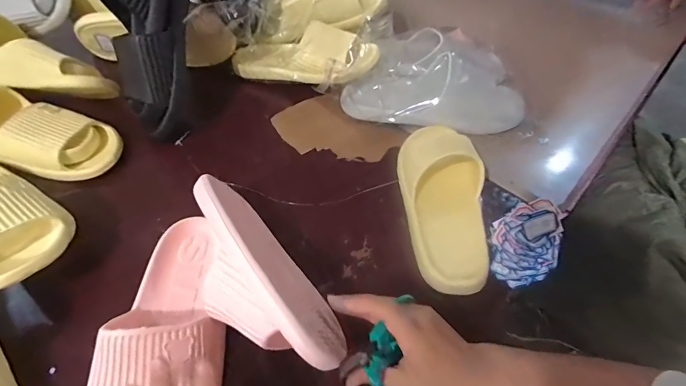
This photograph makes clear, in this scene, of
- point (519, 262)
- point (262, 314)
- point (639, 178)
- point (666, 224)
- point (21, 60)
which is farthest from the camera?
point (639, 178)

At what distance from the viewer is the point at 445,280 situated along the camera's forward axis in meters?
0.405

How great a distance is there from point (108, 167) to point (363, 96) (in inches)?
14.92

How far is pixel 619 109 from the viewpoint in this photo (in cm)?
69.5

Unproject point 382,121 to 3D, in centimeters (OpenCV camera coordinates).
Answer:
(6.1, -11.0, 57.3)

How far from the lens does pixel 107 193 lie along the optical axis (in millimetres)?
499

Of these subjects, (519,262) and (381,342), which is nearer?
(381,342)

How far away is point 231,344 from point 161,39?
0.394m

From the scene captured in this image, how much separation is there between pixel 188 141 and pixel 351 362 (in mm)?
411

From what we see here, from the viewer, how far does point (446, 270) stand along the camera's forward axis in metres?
0.411

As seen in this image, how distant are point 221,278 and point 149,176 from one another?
27.0 centimetres

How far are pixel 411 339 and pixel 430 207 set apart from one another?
0.614ft

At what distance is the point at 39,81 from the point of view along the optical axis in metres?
0.504

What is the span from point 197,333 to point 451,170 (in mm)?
328

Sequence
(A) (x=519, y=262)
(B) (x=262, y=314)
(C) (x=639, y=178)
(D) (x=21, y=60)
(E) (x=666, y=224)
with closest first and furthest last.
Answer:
1. (B) (x=262, y=314)
2. (A) (x=519, y=262)
3. (D) (x=21, y=60)
4. (E) (x=666, y=224)
5. (C) (x=639, y=178)

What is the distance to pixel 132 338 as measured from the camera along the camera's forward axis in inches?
12.04

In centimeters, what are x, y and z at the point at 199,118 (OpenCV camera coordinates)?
(-22.0, -11.4, 57.0)

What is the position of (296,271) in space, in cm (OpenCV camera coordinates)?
(-5.0, 8.5, 40.0)

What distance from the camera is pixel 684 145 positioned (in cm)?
83.1

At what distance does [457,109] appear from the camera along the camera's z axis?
0.550 meters

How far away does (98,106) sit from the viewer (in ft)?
1.831

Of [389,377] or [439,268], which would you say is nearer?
[389,377]

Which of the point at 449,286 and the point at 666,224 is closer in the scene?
the point at 449,286
